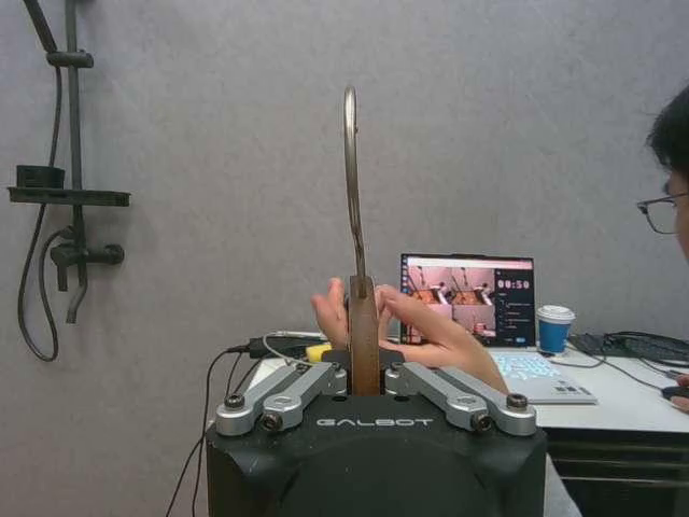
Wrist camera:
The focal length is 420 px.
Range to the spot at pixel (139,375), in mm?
~1289 mm

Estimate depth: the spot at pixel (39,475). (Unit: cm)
~133.8 cm

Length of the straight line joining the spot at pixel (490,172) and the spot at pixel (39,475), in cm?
~167.2 cm

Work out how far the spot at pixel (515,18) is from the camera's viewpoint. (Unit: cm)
~113.5 cm

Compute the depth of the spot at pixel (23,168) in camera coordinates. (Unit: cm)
~108.7 cm

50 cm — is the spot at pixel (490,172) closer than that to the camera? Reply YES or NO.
NO

